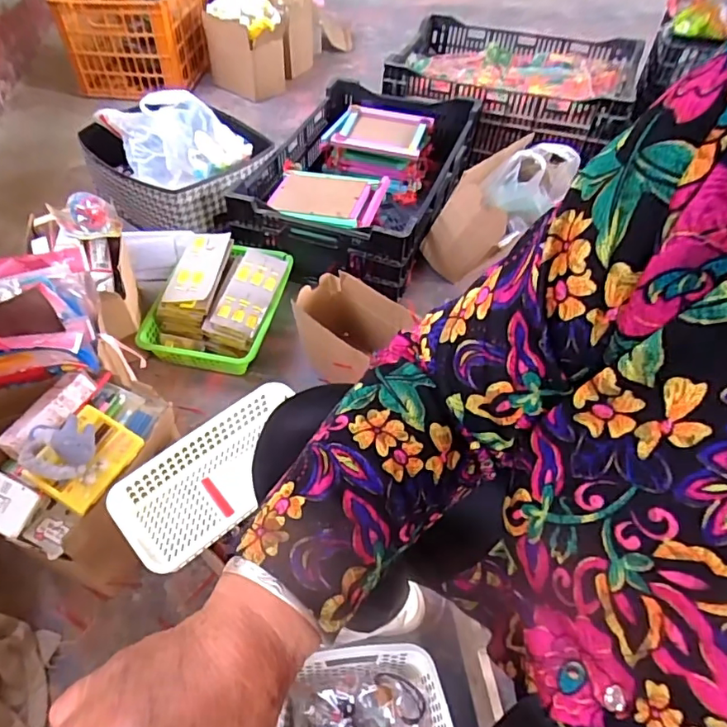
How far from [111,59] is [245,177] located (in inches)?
41.15

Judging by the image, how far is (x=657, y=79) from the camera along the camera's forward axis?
154.7 centimetres

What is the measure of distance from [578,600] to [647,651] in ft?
0.115

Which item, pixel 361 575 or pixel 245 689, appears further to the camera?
pixel 361 575

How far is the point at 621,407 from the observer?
23.8 centimetres

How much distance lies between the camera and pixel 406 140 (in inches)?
55.51

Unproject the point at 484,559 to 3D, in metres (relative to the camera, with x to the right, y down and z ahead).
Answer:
(0.089, 0.151, 0.407)

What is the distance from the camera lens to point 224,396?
981 mm

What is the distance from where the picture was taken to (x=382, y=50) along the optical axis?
2206 millimetres

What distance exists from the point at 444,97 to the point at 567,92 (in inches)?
12.02

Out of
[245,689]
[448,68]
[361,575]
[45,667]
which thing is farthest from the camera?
[448,68]

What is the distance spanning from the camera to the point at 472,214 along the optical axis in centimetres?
108.2

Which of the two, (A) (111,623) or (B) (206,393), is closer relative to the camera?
(A) (111,623)

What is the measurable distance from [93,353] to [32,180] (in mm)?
1093

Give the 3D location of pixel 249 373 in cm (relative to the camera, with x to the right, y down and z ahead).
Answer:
(-23.4, 2.2, 101.6)

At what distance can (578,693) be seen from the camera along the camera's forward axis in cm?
25.1

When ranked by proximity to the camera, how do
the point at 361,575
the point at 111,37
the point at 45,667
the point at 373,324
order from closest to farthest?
the point at 361,575 → the point at 45,667 → the point at 373,324 → the point at 111,37

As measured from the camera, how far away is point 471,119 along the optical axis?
1.314m

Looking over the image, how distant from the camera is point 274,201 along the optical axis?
109.3 cm

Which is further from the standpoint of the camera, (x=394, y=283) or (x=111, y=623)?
(x=394, y=283)

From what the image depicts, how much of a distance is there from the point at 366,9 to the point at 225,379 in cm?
206.9

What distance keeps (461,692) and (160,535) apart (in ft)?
1.437

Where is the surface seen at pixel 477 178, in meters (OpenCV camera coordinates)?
(0.206, -0.350, 1.031)
